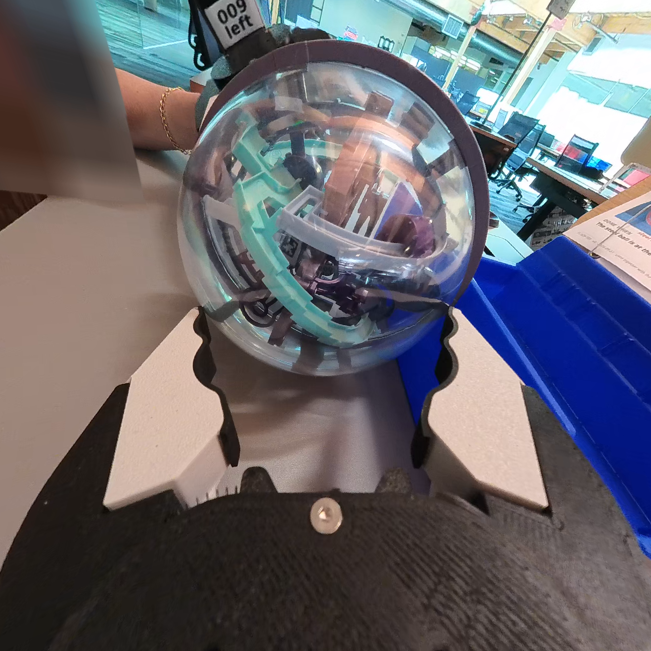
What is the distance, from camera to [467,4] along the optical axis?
15.980 ft

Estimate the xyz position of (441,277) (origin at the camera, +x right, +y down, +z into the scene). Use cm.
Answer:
(5.1, -2.1, 12.0)

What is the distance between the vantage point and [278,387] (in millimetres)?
190

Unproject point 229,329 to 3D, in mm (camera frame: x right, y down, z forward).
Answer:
(-43, 2, 124)

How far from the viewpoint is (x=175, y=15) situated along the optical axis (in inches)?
170.28

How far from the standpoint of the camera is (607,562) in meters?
0.047

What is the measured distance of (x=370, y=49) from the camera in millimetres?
105

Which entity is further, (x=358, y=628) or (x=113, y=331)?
(x=113, y=331)

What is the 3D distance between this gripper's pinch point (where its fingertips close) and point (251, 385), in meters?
0.081

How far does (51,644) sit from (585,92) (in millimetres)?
7580

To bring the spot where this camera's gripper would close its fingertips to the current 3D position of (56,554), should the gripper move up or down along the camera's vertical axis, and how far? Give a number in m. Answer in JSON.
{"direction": "down", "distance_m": 0.055}

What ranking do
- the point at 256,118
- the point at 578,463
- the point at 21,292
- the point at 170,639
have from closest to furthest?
the point at 170,639, the point at 578,463, the point at 256,118, the point at 21,292

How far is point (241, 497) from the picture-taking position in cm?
5.2

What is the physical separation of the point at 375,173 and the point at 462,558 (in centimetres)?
11.6

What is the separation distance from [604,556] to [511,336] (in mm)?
96

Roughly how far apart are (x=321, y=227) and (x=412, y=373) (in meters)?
0.147

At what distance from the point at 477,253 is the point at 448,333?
0.045m

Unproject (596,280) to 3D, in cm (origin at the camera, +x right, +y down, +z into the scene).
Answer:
(26.9, -4.4, 27.1)

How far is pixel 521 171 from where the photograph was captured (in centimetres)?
447.2

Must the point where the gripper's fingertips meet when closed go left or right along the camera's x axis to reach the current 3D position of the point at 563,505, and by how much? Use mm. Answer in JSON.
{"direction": "right", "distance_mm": 48}

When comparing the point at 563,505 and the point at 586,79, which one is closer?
the point at 563,505

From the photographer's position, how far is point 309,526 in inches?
1.91

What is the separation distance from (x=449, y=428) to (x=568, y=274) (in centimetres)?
33.5

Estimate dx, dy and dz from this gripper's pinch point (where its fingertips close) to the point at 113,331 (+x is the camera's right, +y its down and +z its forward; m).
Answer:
(-0.140, 0.018, 0.028)

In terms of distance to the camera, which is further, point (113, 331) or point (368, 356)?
point (113, 331)

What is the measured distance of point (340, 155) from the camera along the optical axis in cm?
10.6

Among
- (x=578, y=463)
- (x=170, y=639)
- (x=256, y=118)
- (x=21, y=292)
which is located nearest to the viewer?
(x=170, y=639)
